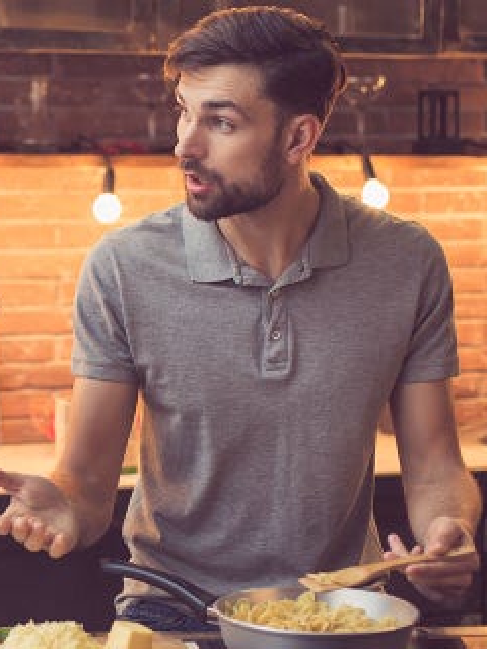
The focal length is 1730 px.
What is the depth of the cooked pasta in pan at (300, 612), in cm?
190.3
